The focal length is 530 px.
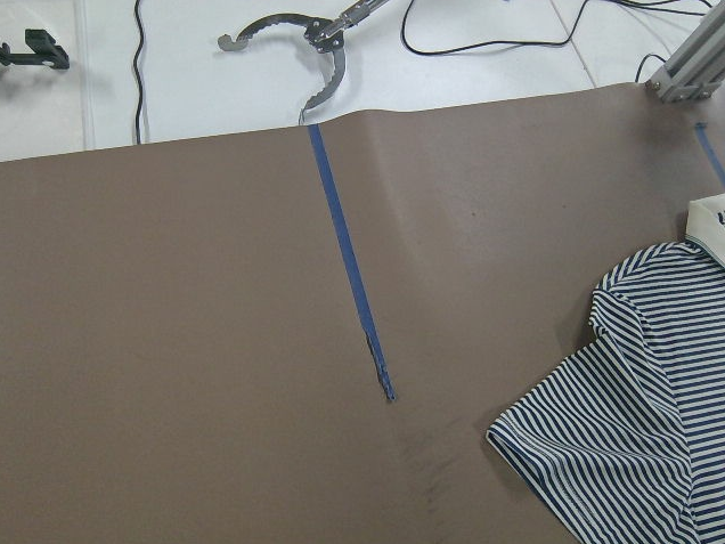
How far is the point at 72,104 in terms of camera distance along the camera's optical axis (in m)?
0.571

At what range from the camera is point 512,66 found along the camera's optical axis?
27.38 inches

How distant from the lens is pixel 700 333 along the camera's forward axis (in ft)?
1.512

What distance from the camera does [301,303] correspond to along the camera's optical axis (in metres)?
0.419

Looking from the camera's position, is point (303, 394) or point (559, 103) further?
point (559, 103)

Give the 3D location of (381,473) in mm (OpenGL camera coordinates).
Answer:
(13, -144, -378)

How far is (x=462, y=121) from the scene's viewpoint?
51.3 cm

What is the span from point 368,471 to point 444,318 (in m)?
0.133

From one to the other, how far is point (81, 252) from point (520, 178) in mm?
383

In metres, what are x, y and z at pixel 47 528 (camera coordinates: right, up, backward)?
(-0.203, -0.165, -0.337)

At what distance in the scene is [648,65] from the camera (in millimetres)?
730

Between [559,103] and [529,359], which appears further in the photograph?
[559,103]

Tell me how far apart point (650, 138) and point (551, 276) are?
0.205 meters

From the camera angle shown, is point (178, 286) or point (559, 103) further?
point (559, 103)

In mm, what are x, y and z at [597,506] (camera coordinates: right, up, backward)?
(175, -175, -392)

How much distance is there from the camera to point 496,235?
1.539 feet

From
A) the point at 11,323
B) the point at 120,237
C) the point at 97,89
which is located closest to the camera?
the point at 11,323

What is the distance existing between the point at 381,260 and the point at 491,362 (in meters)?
0.121

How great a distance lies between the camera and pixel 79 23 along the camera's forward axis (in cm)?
61.5

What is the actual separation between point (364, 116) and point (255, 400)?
276 mm

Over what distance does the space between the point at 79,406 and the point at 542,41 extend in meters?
0.696

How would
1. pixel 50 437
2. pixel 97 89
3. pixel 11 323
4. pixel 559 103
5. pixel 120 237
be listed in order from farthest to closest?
1. pixel 97 89
2. pixel 559 103
3. pixel 120 237
4. pixel 11 323
5. pixel 50 437

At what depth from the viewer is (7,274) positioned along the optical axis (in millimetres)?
397
